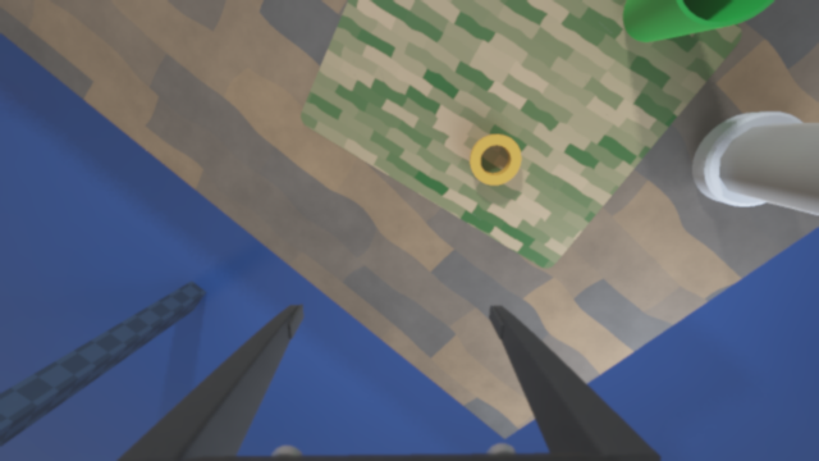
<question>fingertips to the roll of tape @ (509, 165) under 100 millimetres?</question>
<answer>No</answer>
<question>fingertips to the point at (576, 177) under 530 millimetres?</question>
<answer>Yes</answer>
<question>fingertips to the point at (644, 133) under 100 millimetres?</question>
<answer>No</answer>
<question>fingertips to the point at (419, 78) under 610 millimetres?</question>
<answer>Yes</answer>
